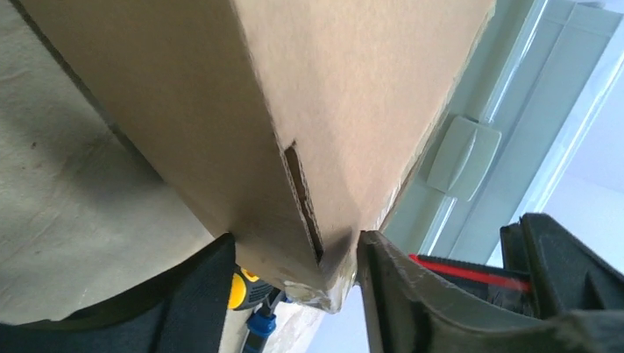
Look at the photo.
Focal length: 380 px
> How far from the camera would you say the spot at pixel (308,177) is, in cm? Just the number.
10.0
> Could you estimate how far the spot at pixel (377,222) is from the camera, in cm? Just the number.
18.1
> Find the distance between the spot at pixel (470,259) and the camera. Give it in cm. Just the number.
47.7
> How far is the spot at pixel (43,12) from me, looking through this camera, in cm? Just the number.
8.3
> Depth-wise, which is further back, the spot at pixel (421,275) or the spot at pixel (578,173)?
spot at pixel (578,173)
